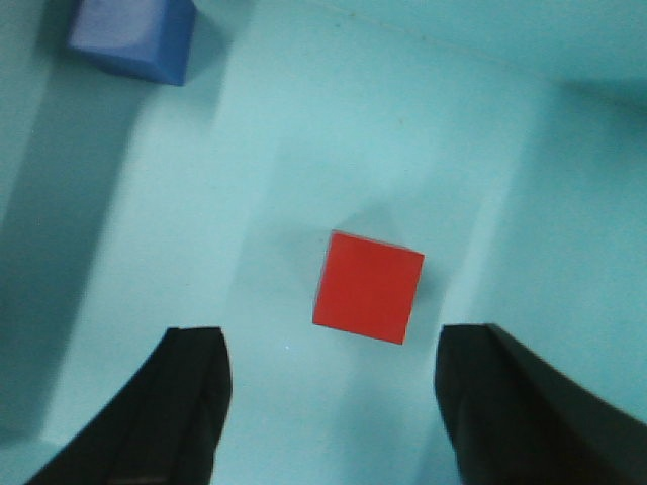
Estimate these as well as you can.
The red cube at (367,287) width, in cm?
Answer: Around 3.4 cm.
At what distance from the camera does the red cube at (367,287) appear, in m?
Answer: Around 0.182 m.
